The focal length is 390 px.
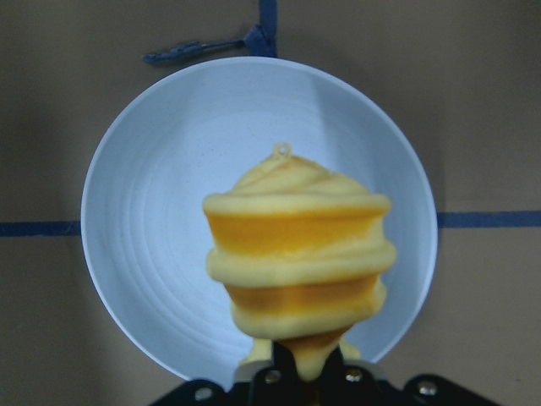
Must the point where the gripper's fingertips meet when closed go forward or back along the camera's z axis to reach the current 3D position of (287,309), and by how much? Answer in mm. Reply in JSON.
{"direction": "back", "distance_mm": 51}

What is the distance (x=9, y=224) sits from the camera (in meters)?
0.261

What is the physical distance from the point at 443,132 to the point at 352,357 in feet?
0.483

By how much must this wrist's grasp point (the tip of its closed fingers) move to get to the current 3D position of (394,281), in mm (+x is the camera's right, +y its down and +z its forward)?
(59, -12, 71)

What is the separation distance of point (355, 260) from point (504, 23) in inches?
6.90

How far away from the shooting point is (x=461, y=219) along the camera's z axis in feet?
0.760

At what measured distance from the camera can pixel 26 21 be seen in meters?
0.229

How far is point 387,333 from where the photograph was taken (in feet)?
0.742

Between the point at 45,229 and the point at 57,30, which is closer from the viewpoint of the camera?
the point at 57,30

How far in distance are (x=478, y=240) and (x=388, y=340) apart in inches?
3.16

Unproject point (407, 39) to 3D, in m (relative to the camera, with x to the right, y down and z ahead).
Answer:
(0.071, -0.087, 0.211)

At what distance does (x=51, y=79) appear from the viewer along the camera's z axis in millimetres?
235

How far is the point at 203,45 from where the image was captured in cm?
22.1

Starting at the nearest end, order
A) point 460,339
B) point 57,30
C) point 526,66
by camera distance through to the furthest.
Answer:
point 526,66, point 57,30, point 460,339

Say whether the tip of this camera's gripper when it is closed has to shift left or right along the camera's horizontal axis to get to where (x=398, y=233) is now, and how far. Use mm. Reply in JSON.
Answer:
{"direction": "right", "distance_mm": 60}

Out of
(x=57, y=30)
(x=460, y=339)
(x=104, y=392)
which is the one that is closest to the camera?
(x=57, y=30)

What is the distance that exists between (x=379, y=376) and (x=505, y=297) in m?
0.167

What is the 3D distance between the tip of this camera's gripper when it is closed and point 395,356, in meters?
0.126

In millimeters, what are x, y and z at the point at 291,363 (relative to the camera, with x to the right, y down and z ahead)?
(5, 52, 125)

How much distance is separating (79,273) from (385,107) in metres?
0.225

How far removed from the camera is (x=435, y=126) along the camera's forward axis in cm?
22.0

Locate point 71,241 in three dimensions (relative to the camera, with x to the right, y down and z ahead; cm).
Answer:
(-13.6, 2.7, 26.1)

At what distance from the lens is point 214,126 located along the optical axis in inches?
8.99

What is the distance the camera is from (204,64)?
0.649 ft

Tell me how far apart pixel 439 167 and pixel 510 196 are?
0.146 ft

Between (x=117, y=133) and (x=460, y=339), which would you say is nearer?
(x=117, y=133)

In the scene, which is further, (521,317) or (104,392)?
(104,392)
